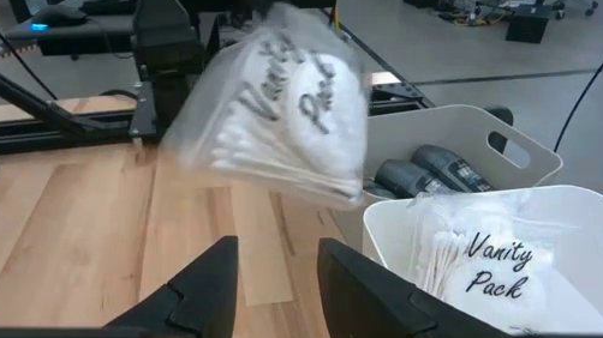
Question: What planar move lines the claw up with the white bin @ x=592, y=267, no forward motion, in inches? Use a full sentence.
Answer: To line the gripper up with the white bin @ x=592, y=267, it should move 10.4 in right and 4.5 in down.

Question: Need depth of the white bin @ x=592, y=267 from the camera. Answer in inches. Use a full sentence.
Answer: Seen from the camera, the white bin @ x=592, y=267 lies at a depth of 12.1 in.

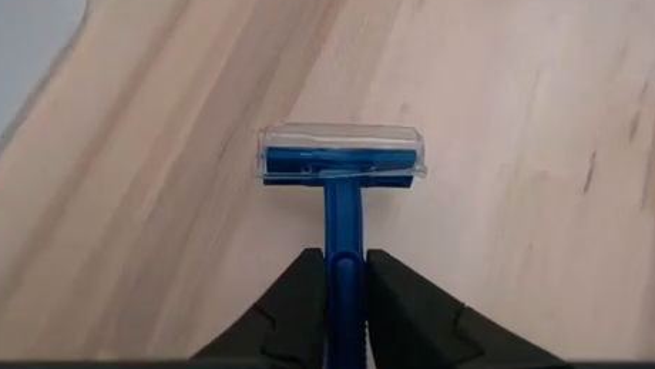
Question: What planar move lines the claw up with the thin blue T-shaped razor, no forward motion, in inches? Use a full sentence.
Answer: To line the gripper up with the thin blue T-shaped razor, it should move 0.0 in left and 1.0 in up.

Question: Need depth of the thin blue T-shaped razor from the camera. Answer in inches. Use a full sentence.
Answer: Seen from the camera, the thin blue T-shaped razor lies at a depth of 4.4 in.

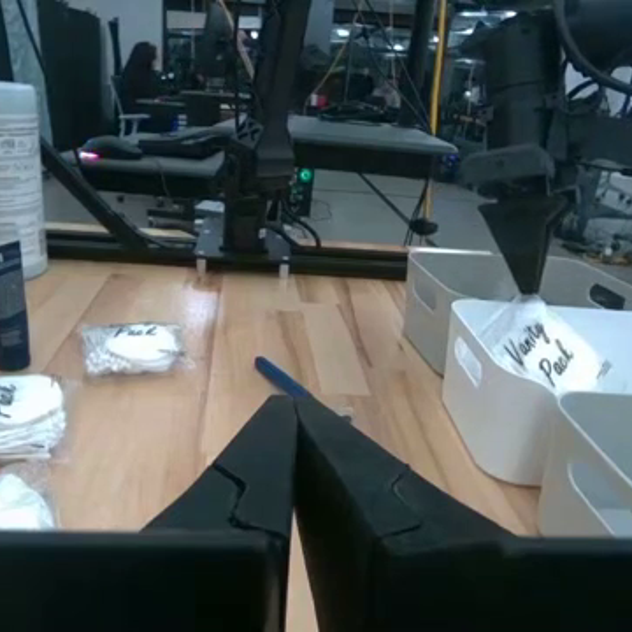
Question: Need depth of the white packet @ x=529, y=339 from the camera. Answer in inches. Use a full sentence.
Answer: Seen from the camera, the white packet @ x=529, y=339 lies at a depth of 17.0 in.

